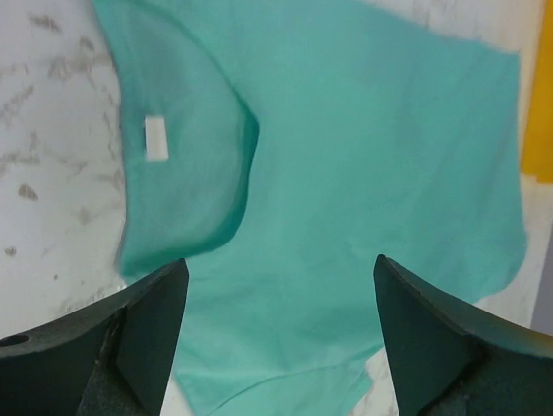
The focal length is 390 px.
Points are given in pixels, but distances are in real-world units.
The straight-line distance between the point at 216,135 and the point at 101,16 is 97 mm.
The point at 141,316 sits 100 mm from the camera.
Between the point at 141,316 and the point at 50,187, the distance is 156 mm.
